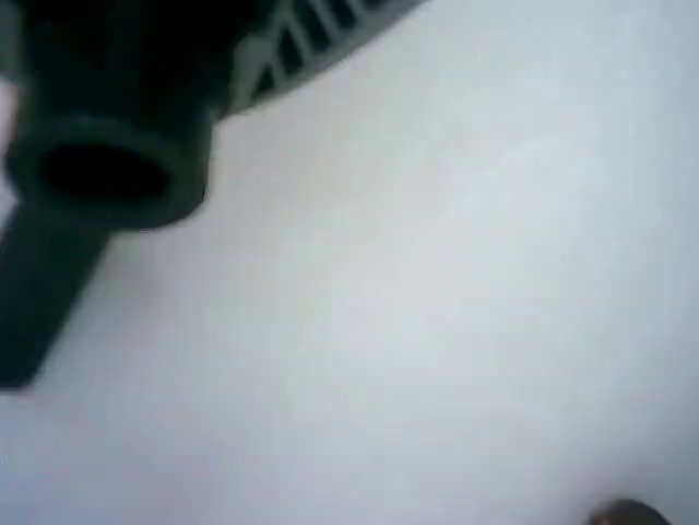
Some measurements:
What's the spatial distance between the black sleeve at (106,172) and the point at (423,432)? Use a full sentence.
Taking depth into account, the black sleeve at (106,172) and the point at (423,432) are 16 centimetres apart.
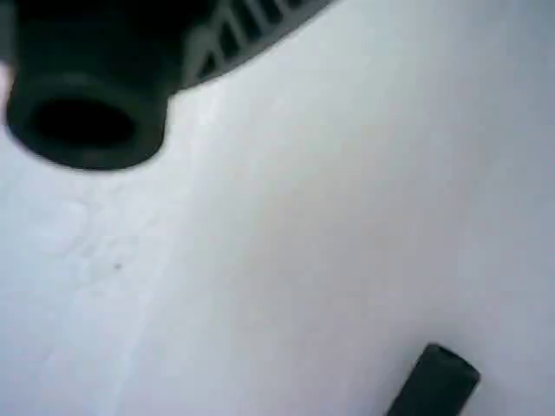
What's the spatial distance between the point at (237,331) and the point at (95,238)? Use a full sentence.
Taking depth into account, the point at (237,331) and the point at (95,238) are 11 centimetres apart.
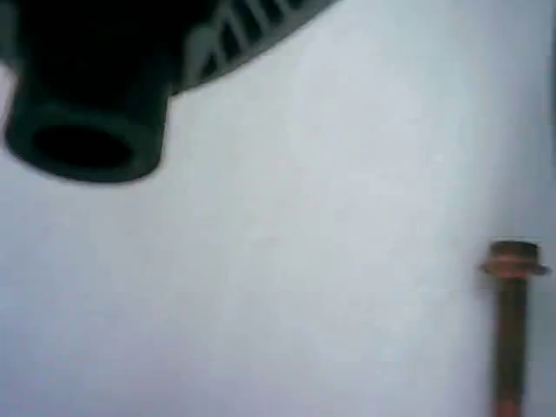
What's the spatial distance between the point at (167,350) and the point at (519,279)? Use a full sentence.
Taking depth into account, the point at (167,350) and the point at (519,279) are 23 centimetres apart.
